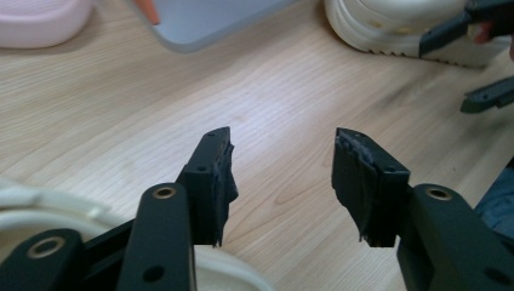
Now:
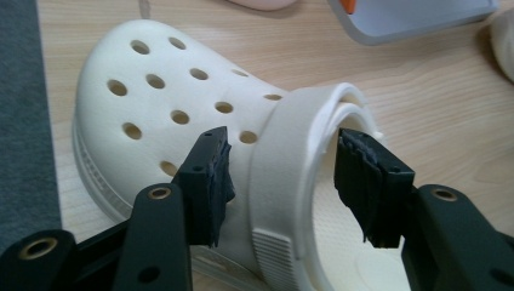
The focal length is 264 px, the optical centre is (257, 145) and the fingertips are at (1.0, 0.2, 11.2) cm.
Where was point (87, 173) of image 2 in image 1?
out of view
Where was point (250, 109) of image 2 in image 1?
out of view
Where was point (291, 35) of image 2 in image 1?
[89, 68]
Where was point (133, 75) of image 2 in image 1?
out of view
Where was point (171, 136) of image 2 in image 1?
out of view
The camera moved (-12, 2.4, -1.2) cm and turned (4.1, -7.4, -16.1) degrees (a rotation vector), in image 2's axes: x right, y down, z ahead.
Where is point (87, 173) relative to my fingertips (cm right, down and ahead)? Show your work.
In image 1: out of view, so can't triangulate
Depth by eye ≈ 14.2 cm
Right of the camera = (x - centre x) · depth / focal length = (87 - 257) · 14.2 / 264 = -9.1 cm
Down from the camera = (y - centre y) · depth / focal length = (173 - 145) · 14.2 / 264 = 1.5 cm
Offset = (right, down, depth) - fingertips = (-9.1, 1.5, 14.2) - (1.0, 0.2, 11.2) = (-10.1, 1.3, 3.0) cm
Between the fingers? no
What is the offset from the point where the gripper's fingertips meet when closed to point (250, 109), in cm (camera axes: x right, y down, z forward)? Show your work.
In image 1: out of view, so can't triangulate
Depth by eye ≈ 12.3 cm
Right of the camera = (x - centre x) · depth / focal length = (250 - 257) · 12.3 / 264 = -0.3 cm
Down from the camera = (y - centre y) · depth / focal length = (109 - 145) · 12.3 / 264 = -1.7 cm
Offset = (right, down, depth) - fingertips = (-0.3, -1.7, 12.3) - (1.0, 0.2, 11.2) = (-1.3, -1.9, 1.1) cm
Between the fingers? no
